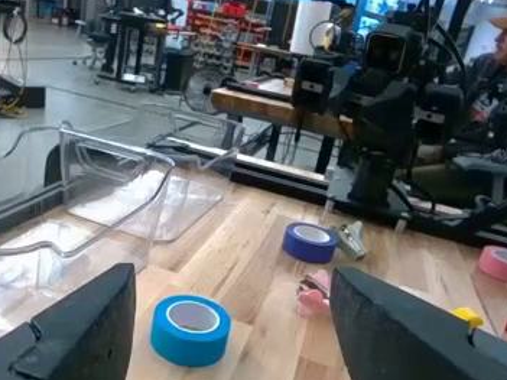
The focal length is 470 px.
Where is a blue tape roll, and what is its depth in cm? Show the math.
Position in the image: (192, 322)
Endpoints: (152, 323), (227, 338)
Size in pixels = sqrt((227 - 152)^2 + (338 - 323)^2) = 76 px
Real size: about 5.8 cm
Depth = focal length * real size / size in pixels = 470 * 5.8 / 76 = 35.9 cm
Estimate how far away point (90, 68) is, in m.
5.375
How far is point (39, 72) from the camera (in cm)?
519.9
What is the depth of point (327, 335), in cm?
41.7
